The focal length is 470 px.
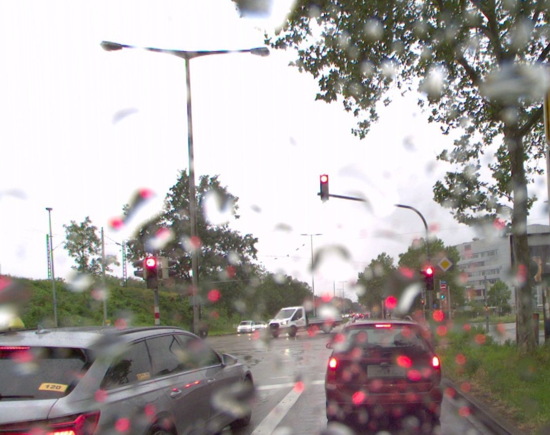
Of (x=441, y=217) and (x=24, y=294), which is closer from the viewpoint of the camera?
(x=441, y=217)

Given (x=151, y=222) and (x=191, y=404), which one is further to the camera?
(x=151, y=222)

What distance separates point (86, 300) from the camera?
51145 mm

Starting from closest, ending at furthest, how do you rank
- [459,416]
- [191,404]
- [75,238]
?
[459,416], [191,404], [75,238]

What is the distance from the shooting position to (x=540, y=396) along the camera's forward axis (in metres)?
5.88

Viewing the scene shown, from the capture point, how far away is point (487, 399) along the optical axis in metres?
6.60

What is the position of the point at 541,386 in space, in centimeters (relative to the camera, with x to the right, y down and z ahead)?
(406, 247, 625)

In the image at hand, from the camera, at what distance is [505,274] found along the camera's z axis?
6.62 meters

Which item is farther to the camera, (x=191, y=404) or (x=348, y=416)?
(x=191, y=404)

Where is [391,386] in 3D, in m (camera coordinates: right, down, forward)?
(1.52, 2.14, 5.68)

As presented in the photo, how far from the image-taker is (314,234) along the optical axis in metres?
52.5

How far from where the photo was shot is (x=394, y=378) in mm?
5721

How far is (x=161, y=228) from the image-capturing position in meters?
66.3

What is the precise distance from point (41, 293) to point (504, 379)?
1836 inches

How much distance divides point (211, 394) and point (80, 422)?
221 cm

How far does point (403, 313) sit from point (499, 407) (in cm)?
205

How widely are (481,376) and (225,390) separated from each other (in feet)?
18.1

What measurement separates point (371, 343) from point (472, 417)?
85.7 inches

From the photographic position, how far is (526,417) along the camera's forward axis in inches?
236

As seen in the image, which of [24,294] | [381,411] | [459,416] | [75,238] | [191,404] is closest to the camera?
[381,411]

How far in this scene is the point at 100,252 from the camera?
4437 cm

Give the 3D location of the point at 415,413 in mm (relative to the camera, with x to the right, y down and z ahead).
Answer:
(1809, 2466, 5516)

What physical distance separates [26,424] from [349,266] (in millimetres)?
4081
